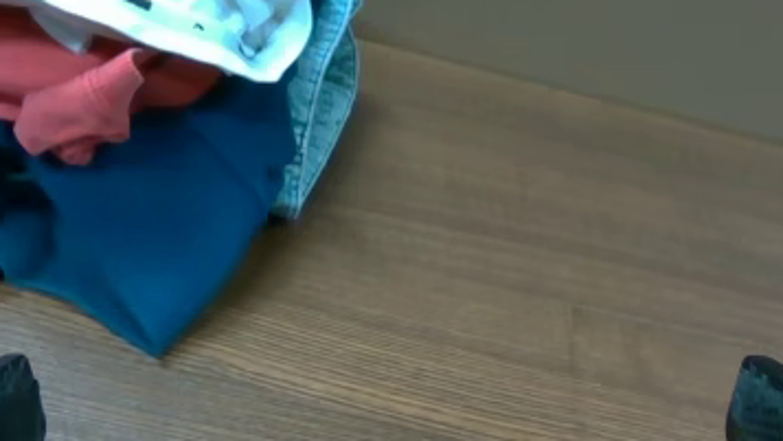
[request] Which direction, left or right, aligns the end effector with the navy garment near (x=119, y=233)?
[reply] left
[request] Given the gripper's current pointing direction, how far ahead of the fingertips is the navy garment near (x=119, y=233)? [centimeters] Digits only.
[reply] 18.4
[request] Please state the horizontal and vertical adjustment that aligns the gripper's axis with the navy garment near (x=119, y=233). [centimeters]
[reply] left: 11.6, then down: 9.8
